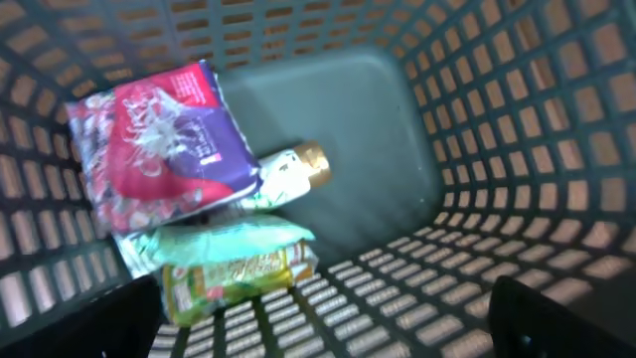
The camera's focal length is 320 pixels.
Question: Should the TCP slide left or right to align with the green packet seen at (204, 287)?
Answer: left

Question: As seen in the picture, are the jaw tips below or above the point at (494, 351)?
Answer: Above

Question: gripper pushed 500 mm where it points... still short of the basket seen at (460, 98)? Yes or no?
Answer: No

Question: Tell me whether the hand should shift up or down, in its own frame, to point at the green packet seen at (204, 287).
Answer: down

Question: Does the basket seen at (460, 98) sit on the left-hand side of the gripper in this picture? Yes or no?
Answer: No

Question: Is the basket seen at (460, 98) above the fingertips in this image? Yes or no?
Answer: Yes

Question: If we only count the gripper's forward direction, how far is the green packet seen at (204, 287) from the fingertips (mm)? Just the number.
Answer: 131

